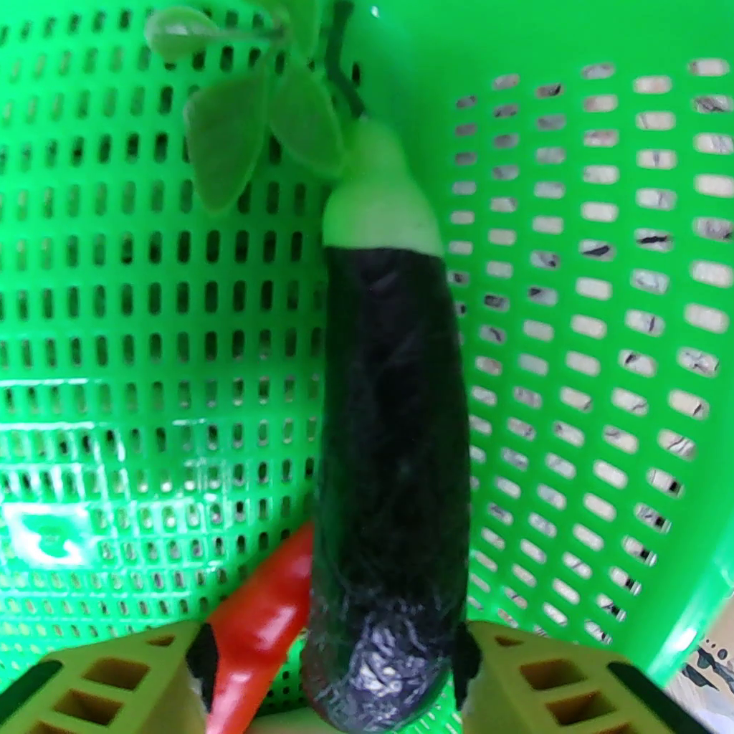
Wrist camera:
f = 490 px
Aligning the TCP with the red chili at 261,624 requires a shift to the left.
To be level with the red chili at 261,624, the gripper must still advance 20 mm.
In tool coordinates, the vertical delta from the gripper's pointing axis to the red chili at 261,624 is 38 mm down.
